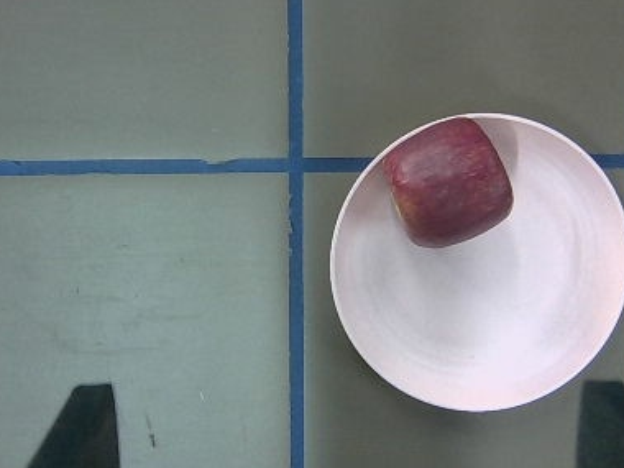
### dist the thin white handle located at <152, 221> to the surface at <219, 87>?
The camera can't see the thin white handle from here.

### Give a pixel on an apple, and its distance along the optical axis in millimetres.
<450, 179>, 447 millimeters

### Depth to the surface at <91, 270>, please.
Looks like 525 millimeters.

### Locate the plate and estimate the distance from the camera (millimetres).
<491, 334>, 534 millimeters

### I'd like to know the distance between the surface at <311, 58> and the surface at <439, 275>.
About 170 millimeters.

